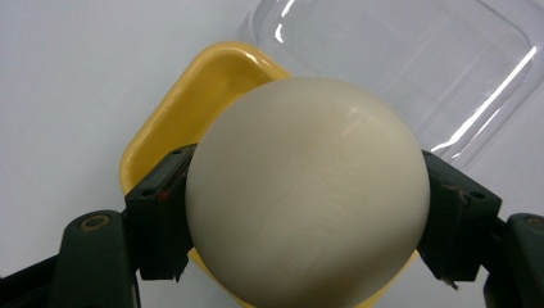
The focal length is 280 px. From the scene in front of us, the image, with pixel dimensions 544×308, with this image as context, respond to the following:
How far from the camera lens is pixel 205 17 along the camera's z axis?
0.539 feet

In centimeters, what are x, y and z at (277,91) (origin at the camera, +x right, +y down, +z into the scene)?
(0.1, -1.6, 7.3)

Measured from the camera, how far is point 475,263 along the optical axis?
0.070 m

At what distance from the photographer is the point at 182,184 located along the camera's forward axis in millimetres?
79

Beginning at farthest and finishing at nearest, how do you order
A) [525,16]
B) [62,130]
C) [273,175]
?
[62,130] > [525,16] > [273,175]

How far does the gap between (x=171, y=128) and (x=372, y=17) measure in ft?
0.406

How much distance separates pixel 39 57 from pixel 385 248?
228 millimetres

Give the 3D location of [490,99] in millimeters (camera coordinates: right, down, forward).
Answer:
(115, -29, 145)

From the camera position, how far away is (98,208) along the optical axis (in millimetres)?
175

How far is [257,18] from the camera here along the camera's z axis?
160 millimetres

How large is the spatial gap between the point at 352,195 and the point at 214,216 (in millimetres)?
35

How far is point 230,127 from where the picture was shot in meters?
0.074

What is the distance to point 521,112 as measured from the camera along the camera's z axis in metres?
0.144

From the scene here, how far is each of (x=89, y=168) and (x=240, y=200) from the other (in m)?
0.152

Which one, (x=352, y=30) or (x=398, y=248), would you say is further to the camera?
(x=352, y=30)

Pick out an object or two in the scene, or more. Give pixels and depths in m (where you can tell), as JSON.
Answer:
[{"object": "clear glossy lid", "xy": [411, 58]}, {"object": "plain yellow tray", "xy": [186, 109], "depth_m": 0.140}, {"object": "cream-white ball", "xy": [308, 193], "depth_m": 0.066}]

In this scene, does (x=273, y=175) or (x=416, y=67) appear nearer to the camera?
(x=273, y=175)

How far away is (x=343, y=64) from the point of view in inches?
6.08
